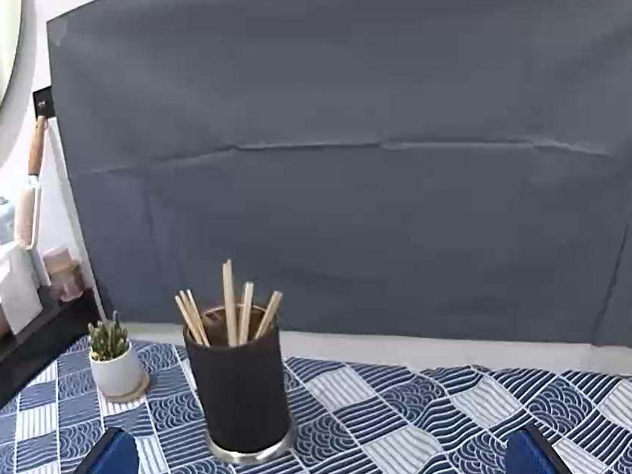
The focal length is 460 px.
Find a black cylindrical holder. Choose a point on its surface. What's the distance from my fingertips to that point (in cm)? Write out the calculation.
Where the fingertips would meet: pixel (321, 430), depth ≈ 12.9 cm
Black cylindrical holder: pixel (240, 380), depth ≈ 46.9 cm
Ahead = object depth − fingertip depth = 46.9 − 12.9 = 34.0 cm
Right of the fingertips ≈ -8.1 cm
Down from the fingertips ≈ 4.3 cm
Distance = √(ahead² + right² + down²) = √(34.0² + (-8.1)² + 4.3²) = 35.2 cm
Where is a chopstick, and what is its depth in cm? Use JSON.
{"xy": [248, 289], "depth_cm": 53.4}
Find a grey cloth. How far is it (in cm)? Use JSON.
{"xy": [447, 135], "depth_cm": 55.5}
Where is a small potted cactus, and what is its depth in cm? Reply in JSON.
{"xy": [120, 377], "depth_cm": 61.2}
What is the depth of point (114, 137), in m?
0.68
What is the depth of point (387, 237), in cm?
64.5
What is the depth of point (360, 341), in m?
0.74
